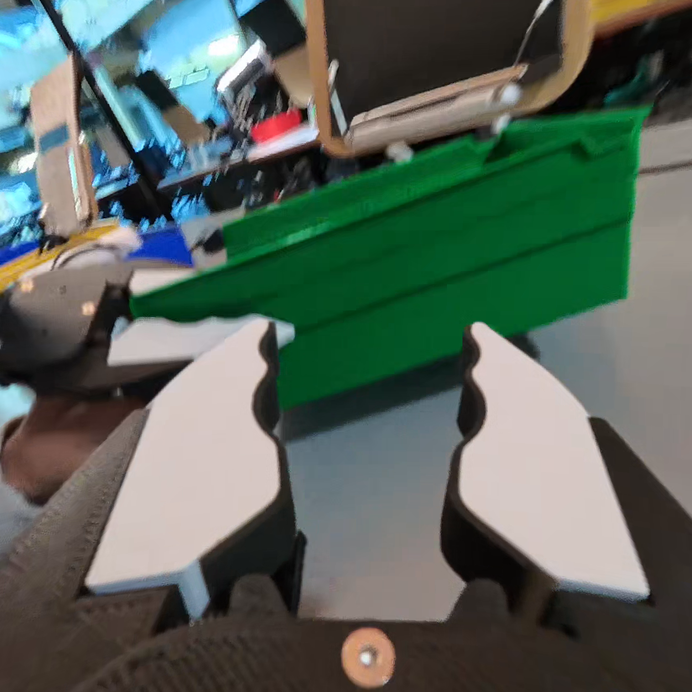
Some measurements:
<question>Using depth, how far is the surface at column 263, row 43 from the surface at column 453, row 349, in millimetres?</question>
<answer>Approximately 2343 millimetres.</answer>
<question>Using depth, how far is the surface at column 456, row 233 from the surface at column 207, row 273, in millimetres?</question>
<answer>Approximately 132 millimetres.</answer>
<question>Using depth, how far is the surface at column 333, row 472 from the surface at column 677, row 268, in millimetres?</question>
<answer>Approximately 310 millimetres.</answer>
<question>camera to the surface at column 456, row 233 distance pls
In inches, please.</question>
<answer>Approximately 9.2 inches.</answer>
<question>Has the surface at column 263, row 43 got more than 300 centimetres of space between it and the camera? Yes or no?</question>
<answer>No.</answer>
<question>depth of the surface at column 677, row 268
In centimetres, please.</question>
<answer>Approximately 33.8 centimetres.</answer>
